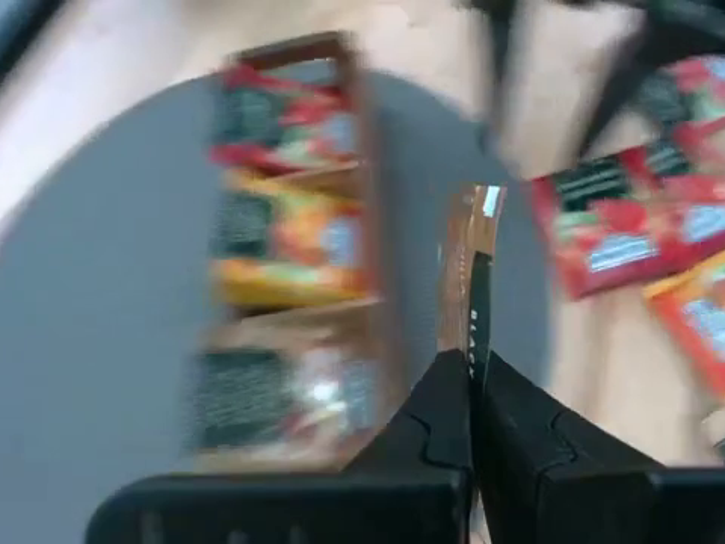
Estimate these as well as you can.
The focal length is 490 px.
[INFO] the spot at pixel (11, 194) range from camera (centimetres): 37.1
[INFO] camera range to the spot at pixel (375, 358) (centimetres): 21.3
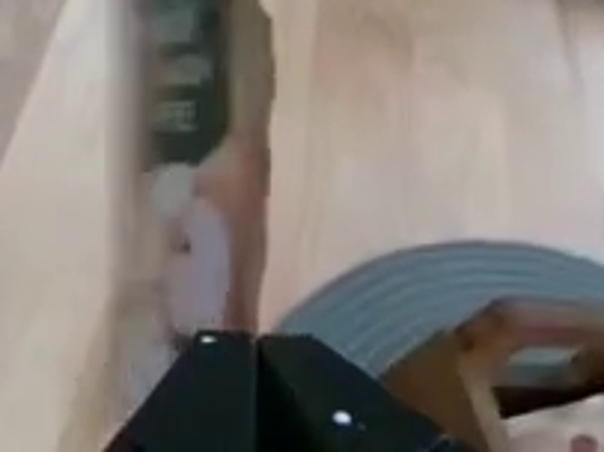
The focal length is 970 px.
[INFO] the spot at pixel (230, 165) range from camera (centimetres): 12.9
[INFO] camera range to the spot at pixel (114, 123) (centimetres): 29.0
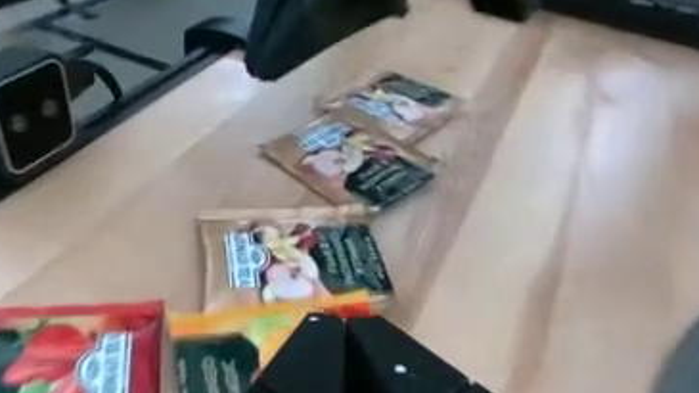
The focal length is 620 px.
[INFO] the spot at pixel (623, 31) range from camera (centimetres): 55.8
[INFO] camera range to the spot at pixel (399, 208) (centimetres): 30.1
